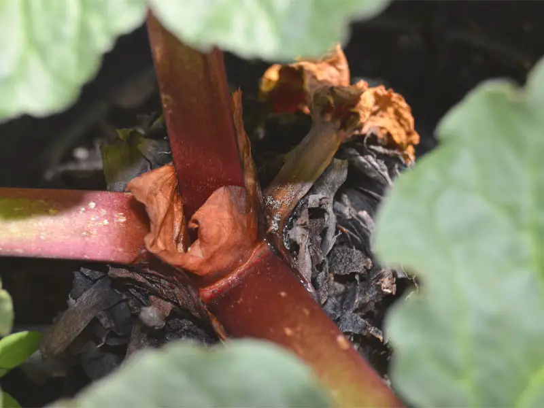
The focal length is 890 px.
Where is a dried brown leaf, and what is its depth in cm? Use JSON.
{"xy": [247, 163], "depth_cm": 31.5}
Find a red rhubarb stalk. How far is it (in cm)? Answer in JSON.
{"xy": [196, 116], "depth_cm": 29.1}
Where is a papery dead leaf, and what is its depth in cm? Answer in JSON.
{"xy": [341, 100], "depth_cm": 34.3}
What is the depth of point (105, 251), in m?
0.30
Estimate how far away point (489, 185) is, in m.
0.24
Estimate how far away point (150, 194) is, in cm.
30.3
